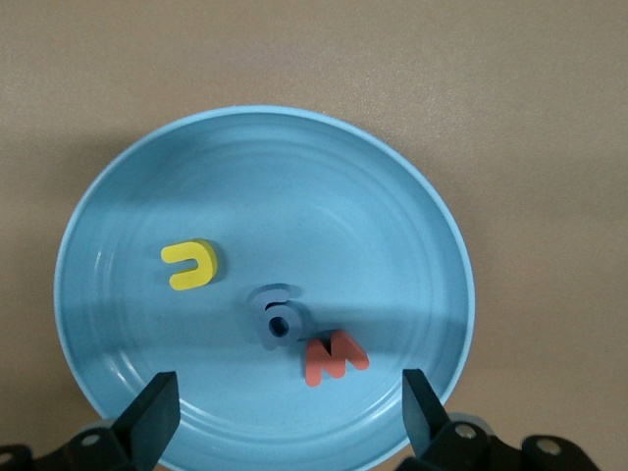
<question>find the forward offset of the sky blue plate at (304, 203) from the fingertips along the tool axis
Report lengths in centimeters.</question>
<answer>Approx. 3.2 centimeters.</answer>
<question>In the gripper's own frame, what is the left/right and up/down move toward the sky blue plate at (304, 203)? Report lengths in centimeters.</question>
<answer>Right: 0.5 centimeters / up: 7.3 centimeters.</answer>
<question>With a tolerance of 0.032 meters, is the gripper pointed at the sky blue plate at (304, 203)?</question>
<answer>No.</answer>
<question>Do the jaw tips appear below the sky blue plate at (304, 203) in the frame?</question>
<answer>Yes.</answer>
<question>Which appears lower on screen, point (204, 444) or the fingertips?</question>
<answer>Point (204, 444).</answer>
